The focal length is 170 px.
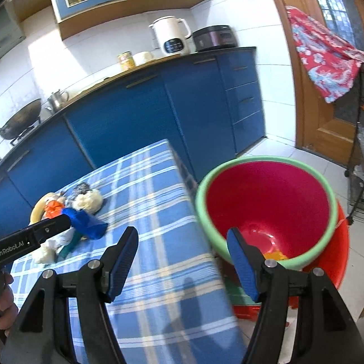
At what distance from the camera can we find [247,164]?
1.140 feet

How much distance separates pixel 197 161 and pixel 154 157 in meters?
0.617

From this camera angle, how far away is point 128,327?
139 mm

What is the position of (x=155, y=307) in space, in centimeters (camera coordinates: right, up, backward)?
(-3.1, -14.3, -15.5)

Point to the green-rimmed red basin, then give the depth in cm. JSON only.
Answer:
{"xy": [266, 207], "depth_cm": 40.5}

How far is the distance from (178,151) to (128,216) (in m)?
0.677

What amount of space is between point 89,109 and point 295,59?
3.879 ft

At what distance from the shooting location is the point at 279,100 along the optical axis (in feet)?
3.321

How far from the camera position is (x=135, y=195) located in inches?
12.93

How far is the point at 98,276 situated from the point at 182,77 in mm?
891

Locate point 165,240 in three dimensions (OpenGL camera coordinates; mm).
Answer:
(-23, -82, -229)

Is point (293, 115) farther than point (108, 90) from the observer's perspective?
Yes

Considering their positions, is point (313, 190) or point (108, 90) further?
point (108, 90)

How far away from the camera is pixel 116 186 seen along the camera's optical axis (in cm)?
37.8

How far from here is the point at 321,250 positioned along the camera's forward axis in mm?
163

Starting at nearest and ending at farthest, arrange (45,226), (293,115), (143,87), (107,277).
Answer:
1. (107,277)
2. (45,226)
3. (143,87)
4. (293,115)

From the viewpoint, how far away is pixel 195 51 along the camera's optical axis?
3.421 feet

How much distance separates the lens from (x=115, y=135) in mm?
704
